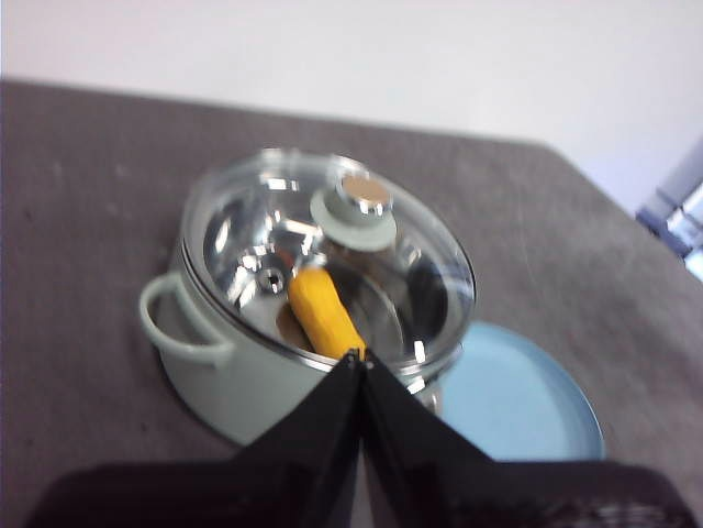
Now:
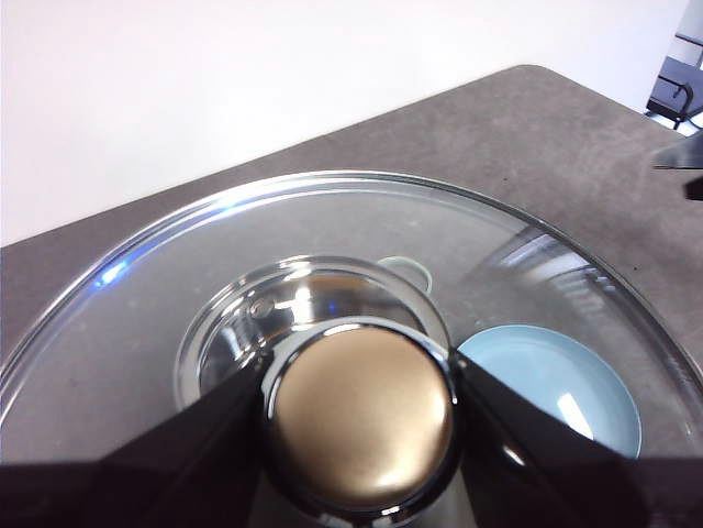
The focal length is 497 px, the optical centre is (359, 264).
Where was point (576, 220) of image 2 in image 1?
[566, 274]
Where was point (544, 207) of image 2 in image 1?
[541, 253]
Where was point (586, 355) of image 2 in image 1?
[560, 380]
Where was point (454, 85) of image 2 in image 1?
[481, 132]
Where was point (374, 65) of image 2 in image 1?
[425, 77]
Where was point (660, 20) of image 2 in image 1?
[660, 159]
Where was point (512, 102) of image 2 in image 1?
[528, 165]
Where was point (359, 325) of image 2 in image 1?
moved
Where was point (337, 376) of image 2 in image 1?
moved
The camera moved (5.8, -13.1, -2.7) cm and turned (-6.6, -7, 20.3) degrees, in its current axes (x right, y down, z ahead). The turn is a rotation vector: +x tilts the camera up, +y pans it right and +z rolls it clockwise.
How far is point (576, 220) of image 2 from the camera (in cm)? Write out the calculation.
Match in image 1: (566, 274)
Lens distortion: small
With the camera's turn undone = (566, 274) rotated by (6.6, 7, -20.3) degrees = (623, 127)
Disparity in y = 127 − 220 = -93 px
Pixels from centre = 127 − 264 = -137 px
Depth = (focal length × move down − pixels from centre × move ahead) / disparity = (497 × (-13.1) − (-137) × (-2.7)) / (-93) = (-6510.7 − 369.9) / (-93) = -6880.6 / (-93) = 74.0 cm
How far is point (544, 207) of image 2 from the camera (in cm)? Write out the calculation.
Match in image 1: (541, 253)
Lens distortion: small
With the camera's turn undone = (541, 253) rotated by (6.6, 7, -20.3) degrees = (589, 116)
Disparity in y = 116 − 207 = -91 px
Pixels from centre = 116 − 264 = -148 px
Depth = (focal length × move down − pixels from centre × move ahead) / disparity = (497 × (-13.1) − (-148) × (-2.7)) / (-91) = (-6510.7 − 399.6) / (-91) = -6910.3 / (-91) = 75.9 cm
